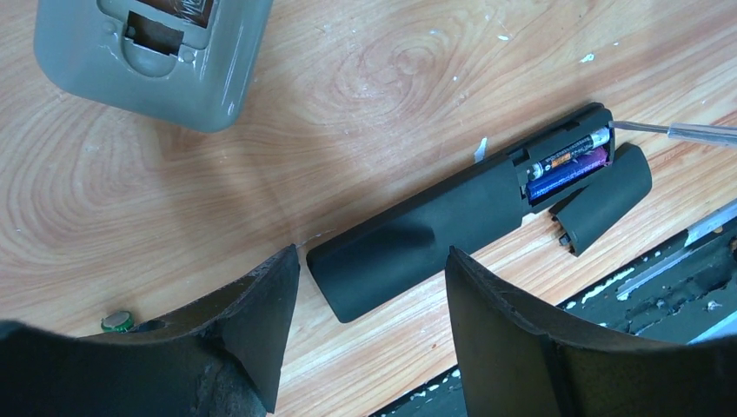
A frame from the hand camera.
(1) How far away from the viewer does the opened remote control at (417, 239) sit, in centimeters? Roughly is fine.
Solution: 16 cm
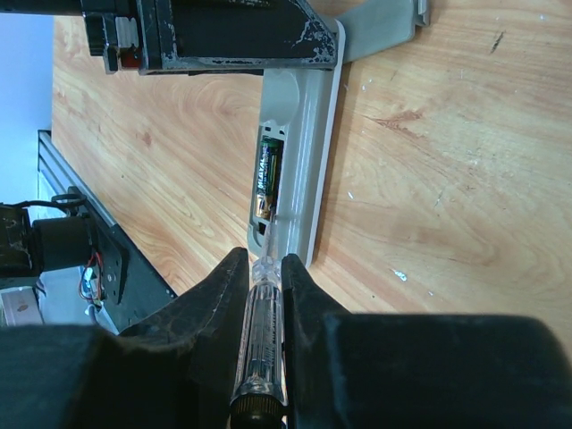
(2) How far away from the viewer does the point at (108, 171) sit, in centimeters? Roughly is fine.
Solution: 44 cm
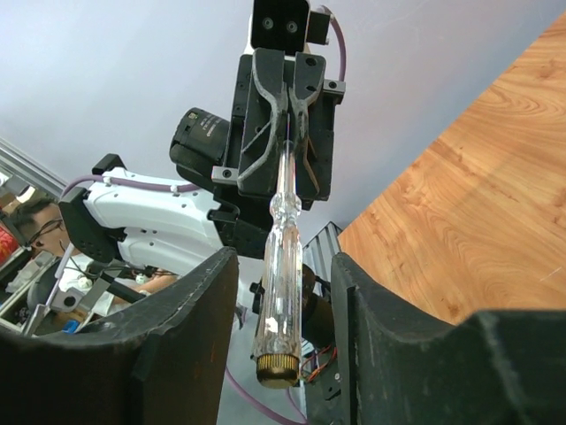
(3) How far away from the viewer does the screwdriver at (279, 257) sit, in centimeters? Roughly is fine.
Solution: 13 cm
